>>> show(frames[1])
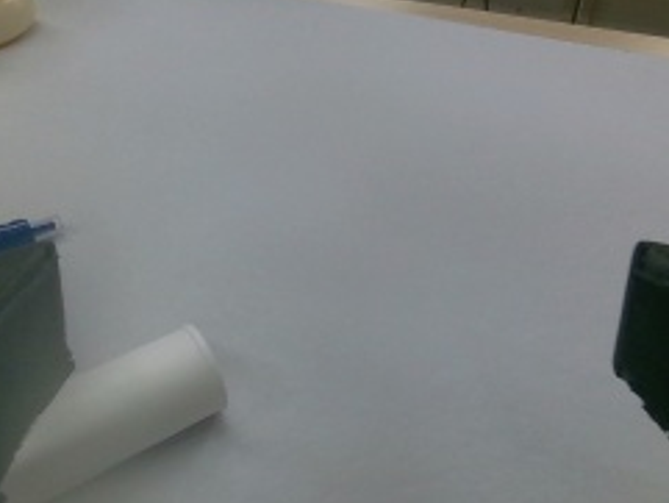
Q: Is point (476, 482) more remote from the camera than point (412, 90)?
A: No
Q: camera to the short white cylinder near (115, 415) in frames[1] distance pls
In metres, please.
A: 0.141 m
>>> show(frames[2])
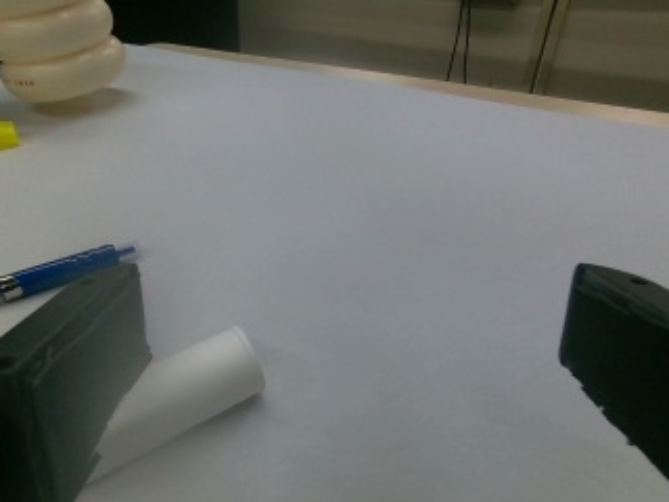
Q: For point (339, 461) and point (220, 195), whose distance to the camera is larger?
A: Point (220, 195)
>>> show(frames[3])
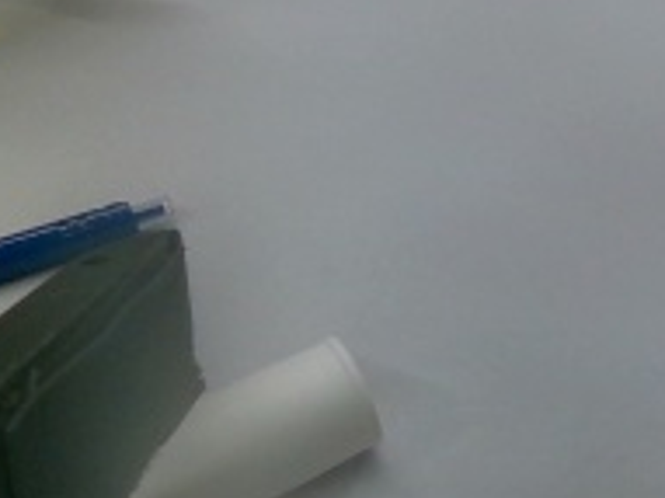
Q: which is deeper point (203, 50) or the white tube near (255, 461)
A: Point (203, 50)
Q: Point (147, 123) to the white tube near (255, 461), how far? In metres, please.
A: 0.172 m
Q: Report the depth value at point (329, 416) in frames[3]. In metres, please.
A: 0.151 m
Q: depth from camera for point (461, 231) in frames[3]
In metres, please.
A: 0.216 m
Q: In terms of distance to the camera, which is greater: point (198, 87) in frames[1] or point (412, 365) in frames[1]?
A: Point (198, 87) in frames[1]
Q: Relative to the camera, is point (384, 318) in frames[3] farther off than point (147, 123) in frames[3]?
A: No
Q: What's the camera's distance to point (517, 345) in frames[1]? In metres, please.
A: 0.188 m
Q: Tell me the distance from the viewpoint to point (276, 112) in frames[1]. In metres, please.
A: 0.306 m
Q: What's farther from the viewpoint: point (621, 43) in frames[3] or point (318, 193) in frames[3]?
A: Point (621, 43) in frames[3]
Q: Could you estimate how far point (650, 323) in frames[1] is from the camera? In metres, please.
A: 0.088 m
